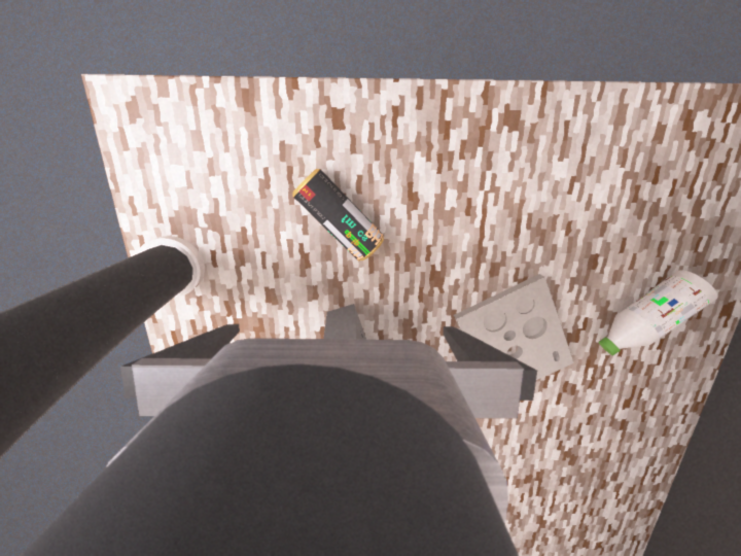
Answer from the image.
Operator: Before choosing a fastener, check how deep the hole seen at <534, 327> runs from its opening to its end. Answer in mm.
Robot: About 11 millimetres.
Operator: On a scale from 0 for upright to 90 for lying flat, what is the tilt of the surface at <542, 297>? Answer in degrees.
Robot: About 90°.
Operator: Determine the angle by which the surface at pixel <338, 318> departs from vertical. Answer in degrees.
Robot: About 0°.
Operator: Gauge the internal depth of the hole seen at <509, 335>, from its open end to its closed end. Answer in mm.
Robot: About 12 millimetres.
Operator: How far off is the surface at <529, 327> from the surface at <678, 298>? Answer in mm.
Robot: About 221 millimetres.
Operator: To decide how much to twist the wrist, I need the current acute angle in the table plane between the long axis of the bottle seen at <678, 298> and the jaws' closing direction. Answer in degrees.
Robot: About 43°.
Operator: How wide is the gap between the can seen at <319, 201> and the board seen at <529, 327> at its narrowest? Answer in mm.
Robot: About 187 millimetres.
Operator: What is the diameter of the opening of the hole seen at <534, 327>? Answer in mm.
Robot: About 43 millimetres.
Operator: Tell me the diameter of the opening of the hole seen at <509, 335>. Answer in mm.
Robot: About 21 millimetres.
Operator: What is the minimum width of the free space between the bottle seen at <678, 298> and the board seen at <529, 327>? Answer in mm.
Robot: About 48 millimetres.
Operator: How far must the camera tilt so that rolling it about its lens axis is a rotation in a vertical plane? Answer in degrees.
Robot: About 70°.
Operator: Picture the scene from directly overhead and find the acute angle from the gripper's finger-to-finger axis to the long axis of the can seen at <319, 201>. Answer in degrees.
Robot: About 45°.
